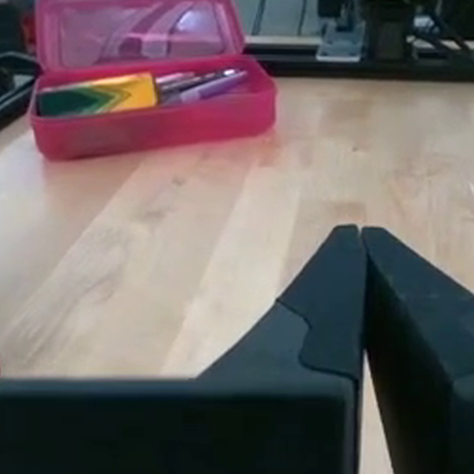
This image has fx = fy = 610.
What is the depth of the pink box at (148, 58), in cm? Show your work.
Real size: about 20.2 cm
Edge pixels: (44, 72), (244, 47)
Size in the image = sqrt((244 - 44)^2 + (72 - 47)^2) = 202 px
Depth = focal length * real size / size in the image = 610 * 20.2 / 202 = 61.0 cm
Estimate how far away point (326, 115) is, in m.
0.59
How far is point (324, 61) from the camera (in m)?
0.70
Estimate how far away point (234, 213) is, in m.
0.43
